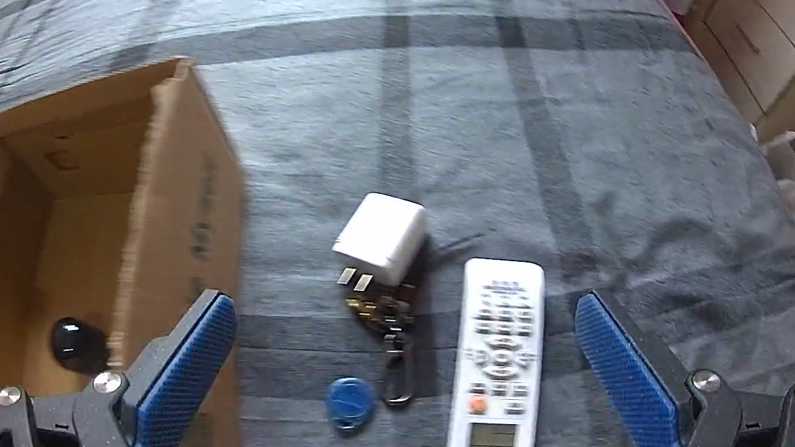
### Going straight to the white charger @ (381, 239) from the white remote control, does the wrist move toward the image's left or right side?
Left

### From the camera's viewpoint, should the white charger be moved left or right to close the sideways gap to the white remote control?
Right

